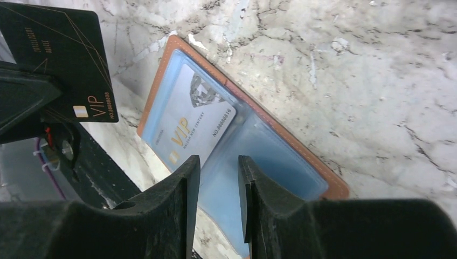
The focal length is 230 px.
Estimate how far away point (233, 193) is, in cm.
17.0
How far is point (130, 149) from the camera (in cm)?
25.1
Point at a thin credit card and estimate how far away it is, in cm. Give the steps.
Pixel: (51, 34)
Endpoints: (21, 70), (104, 52)
Span in pixels = sqrt((104 - 21)^2 + (70 - 52)^2) = 85 px
Physical span: about 5.5 cm
Distance = focal length * physical span / span in pixels = 230 * 5.5 / 85 = 14.9 cm
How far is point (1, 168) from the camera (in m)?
0.64
